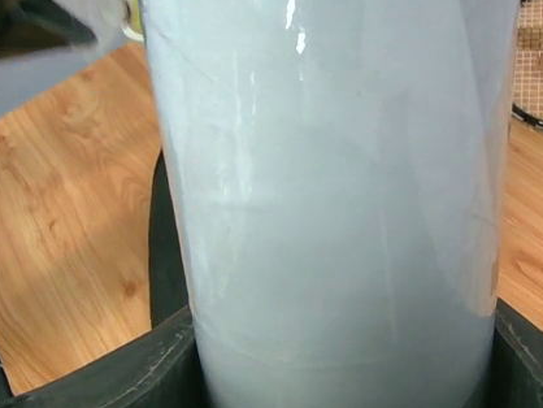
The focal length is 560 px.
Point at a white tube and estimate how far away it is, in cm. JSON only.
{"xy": [330, 29], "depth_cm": 6.5}
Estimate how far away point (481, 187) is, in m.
0.080
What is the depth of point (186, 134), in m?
0.075
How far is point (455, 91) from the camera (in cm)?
7.1
